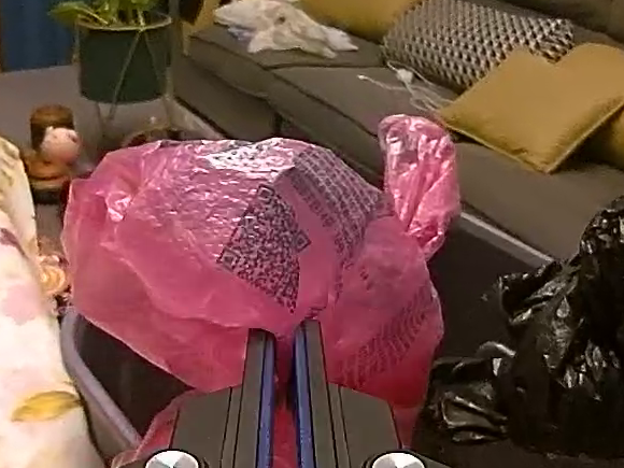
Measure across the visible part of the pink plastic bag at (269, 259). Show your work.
Physical size ≈ 8.3 cm
Endpoints: (65, 233), (431, 281)
Size in pixels = √((431 - 65)² + (281 - 233)²) = 369 px
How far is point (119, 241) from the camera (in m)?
0.128
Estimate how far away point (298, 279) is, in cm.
12.4
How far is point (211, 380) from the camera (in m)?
0.125
